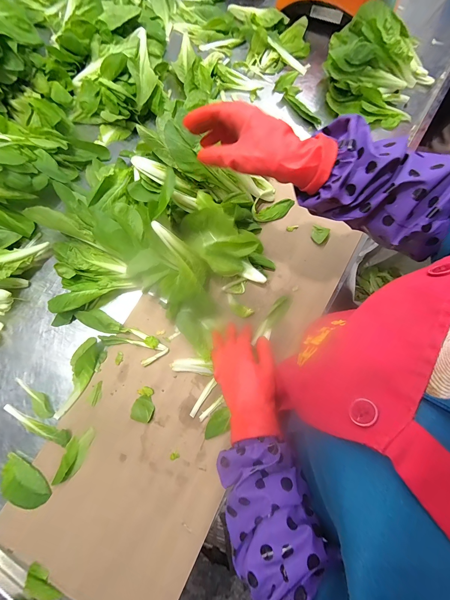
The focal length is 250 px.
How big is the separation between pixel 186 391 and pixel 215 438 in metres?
0.09

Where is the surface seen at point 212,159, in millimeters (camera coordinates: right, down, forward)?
(-15, -172, 311)

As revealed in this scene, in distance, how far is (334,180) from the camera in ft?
0.94

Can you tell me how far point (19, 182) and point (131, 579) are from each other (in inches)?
25.92

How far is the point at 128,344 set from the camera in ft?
1.48

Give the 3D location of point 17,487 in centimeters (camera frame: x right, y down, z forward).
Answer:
(-31.3, 28.3, 38.4)

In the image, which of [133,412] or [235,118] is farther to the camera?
[133,412]

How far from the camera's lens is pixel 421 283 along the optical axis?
0.697 ft

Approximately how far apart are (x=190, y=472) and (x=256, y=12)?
3.388 ft

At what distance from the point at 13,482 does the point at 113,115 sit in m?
0.69

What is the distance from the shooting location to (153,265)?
0.44 metres

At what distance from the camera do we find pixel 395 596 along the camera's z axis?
126 mm

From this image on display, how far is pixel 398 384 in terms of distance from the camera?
179 mm

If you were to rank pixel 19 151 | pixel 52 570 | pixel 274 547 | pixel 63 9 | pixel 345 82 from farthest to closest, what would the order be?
pixel 63 9
pixel 345 82
pixel 19 151
pixel 52 570
pixel 274 547

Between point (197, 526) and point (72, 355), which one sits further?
point (72, 355)

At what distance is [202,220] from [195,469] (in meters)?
0.42

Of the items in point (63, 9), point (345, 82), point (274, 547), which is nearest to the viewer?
point (274, 547)

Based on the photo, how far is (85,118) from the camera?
1.832ft

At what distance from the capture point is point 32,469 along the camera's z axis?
0.40 m

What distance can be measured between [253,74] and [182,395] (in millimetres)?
737

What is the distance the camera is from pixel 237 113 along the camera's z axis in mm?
283

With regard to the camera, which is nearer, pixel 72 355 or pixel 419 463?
pixel 419 463

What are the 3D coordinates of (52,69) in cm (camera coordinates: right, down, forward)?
(-35.9, -48.1, 53.1)
